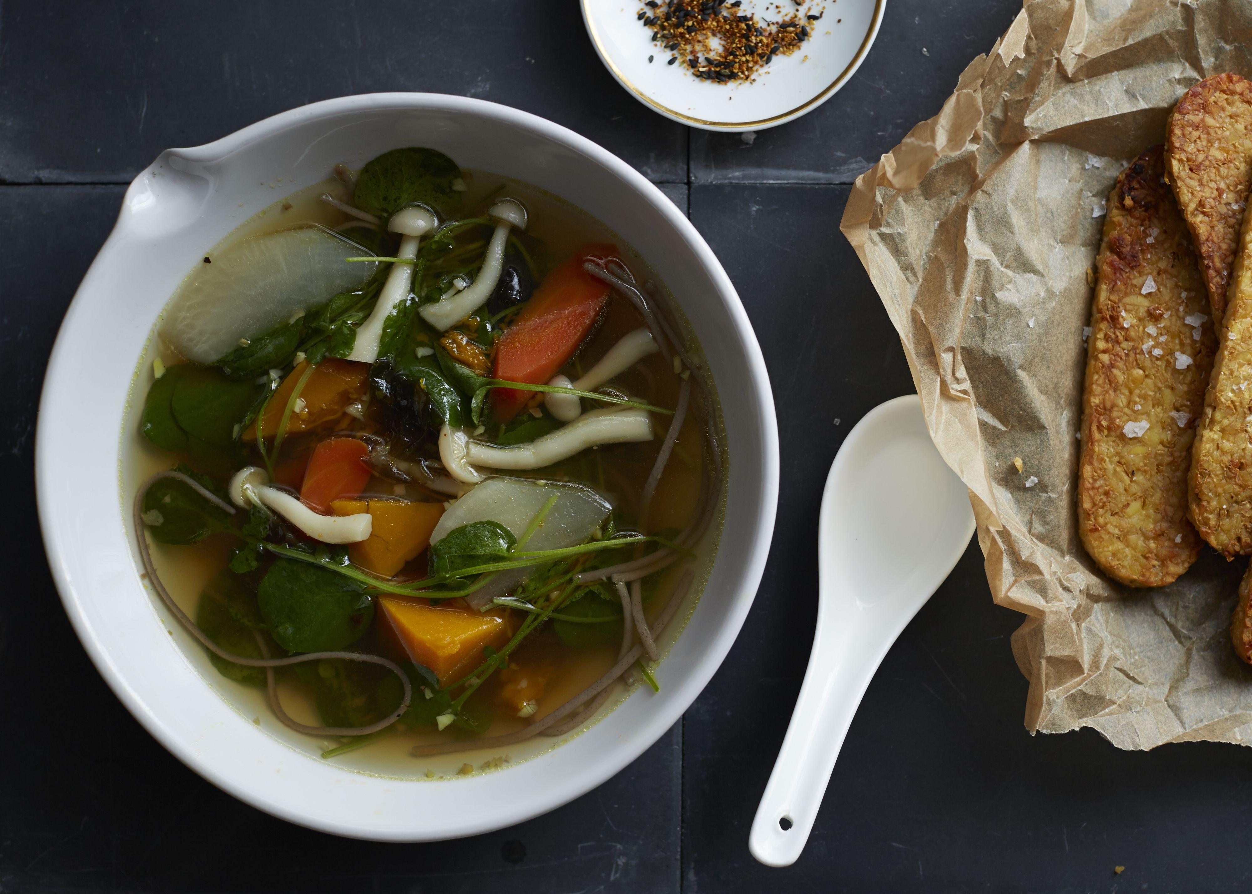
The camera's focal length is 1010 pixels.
Input: Camera-to-fried tempeh slice at column 1142, row 383 range? (Unit: inches) Digits only.
Output: 11.5
Input: Estimate how far from the lens the sliced carrot at column 549, row 328 is. (Unit: inches) Digits only.
Output: 11.3
Input: How much distance separates the camera from the white ceramic spoon? (Unit: inches) Digits only.
Output: 11.8
Input: Between point column 996, row 322 and the fried tempeh slice at column 1142, row 383, what's the distance? (Unit: inches) Digits only.
Output: 1.9
Input: Along the viewing direction, how far away is the white ceramic bowl at column 97, row 460? (Unit: inches) Digits only.
Output: 10.5
Input: What's the camera depth reading for point column 770, row 71? (Unit: inches) Digits only.
Output: 12.2
